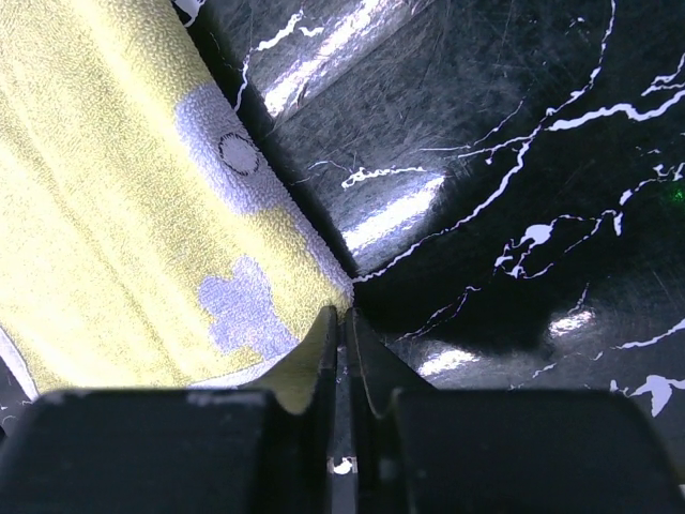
Depth reading at point (33, 106)? In inches, please. Digits only. 6.5
ok so point (99, 401) and point (218, 230), which one is further away from the camera in this shot point (218, 230)
How far away does point (95, 58) sit from the point where this was shot? In inches, please. Digits only. 5.7
Camera distance of point (602, 77)? In inches, please. Digits only. 3.9
how far away is point (290, 323) from the camera in this shot
In inches, please. Digits only. 6.0
